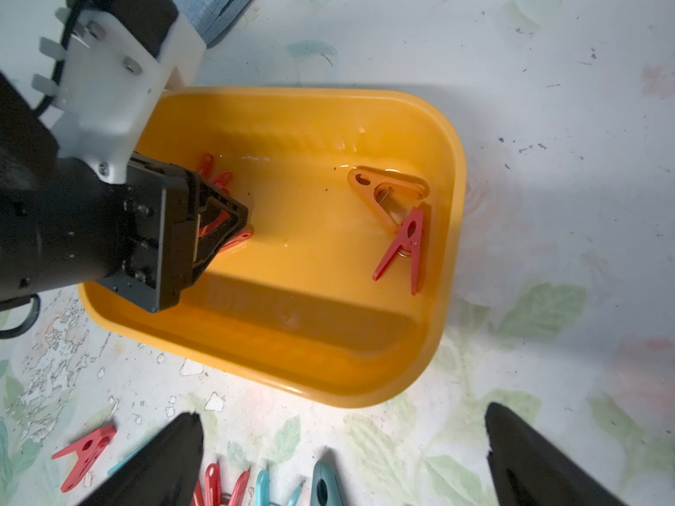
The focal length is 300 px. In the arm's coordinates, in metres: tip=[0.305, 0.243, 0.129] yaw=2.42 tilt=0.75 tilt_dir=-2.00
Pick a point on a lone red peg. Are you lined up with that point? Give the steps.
Lone red peg: at (405, 244)
Spot straight below the gripper: (365, 391)
Gap right in the picture ≈ 0.022 m
Gap up in the picture ≈ 0.082 m
Picture right, in the arm's axes = (cos(yaw), sin(yaw)) = (cos(2.42), sin(2.42)) = (-0.751, 0.661)
Picture up, in the arm's axes = (-sin(yaw), cos(yaw)) = (-0.661, -0.751)
Move = gap right × picture right + gap up × picture up = 0.022 × (-0.751, 0.661) + 0.082 × (-0.661, -0.751) = (-0.071, -0.047) m
New position = tip + move = (0.305, 0.243) + (-0.071, -0.047) = (0.234, 0.196) m
Length of the move = √((-0.071)² + (-0.047)²) = 0.085 m
Lined up (within 0.02 m)? 0.085 ≥ 0.02, so no
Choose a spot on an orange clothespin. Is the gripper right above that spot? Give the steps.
Orange clothespin: at (371, 186)
Spot straight below the gripper: (365, 391)
Gap right in the picture ≈ -0.001 m
Gap up in the picture ≈ 0.125 m
Picture right, in the arm's axes = (cos(yaw), sin(yaw)) = (cos(2.42), sin(2.42)) = (-0.751, 0.661)
Picture up, in the arm's axes = (-sin(yaw), cos(yaw)) = (-0.661, -0.751)
Move = gap right × picture right + gap up × picture up = -0.001 × (-0.751, 0.661) + 0.125 × (-0.661, -0.751) = (-0.082, -0.095) m
New position = tip + move = (0.305, 0.243) + (-0.082, -0.095) = (0.223, 0.148) m
Length of the move = √((-0.082)² + (-0.095)²) = 0.125 m
Lined up (within 0.02 m)? 0.125 ≥ 0.02, so no
